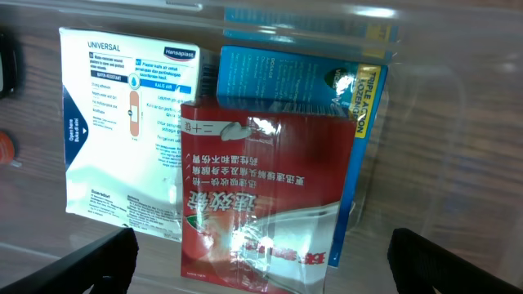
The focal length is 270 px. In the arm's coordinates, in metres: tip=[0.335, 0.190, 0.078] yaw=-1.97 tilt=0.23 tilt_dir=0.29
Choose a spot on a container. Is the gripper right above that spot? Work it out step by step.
Container: pixel (440, 184)
Spot straight below the gripper: (266, 213)
Error right in the image ≈ 0.101 m
Error up in the image ≈ -0.005 m (measured in the arm's xy plane; from this camera angle, the point appears above the landing spot)
Image right, in the arm's axes = (cos(yaw), sin(yaw)) = (cos(-1.97), sin(-1.97)) = (-0.389, -0.921)
Image up, in the arm's axes = (-sin(yaw), cos(yaw)) = (0.921, -0.389)
Move = error right * image right + error up * image up = 0.101 * (-0.389, -0.921) + (-0.005) * (0.921, -0.389) = (-0.044, -0.091) m
New position = tip + move = (0.335, 0.190) + (-0.044, -0.091) = (0.291, 0.099) m
Length of the move = sqrt((-0.044)^2 + (-0.091)^2) = 0.101 m
Lined up (within 0.02 m)? 0.101 >= 0.02, so no
